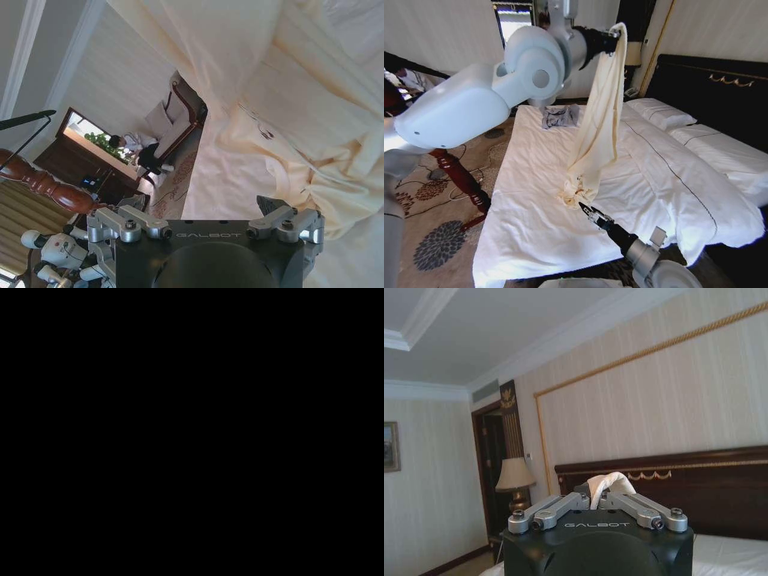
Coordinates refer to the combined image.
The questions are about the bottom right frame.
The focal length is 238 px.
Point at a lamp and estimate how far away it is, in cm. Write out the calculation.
Position in the image: (515, 475)
Opposite edges: (498, 480), (527, 487)
Size in the image = √((527 − 498)² + (487 − 480)²) = 30 px
Actual size ≈ 31.9 cm
Depth = focal length × actual size ÷ size in the image = 238 × 31.9 ÷ 30 = 253.1 cm
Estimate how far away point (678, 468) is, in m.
1.632
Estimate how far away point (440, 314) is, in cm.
178.4
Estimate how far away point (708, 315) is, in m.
1.527
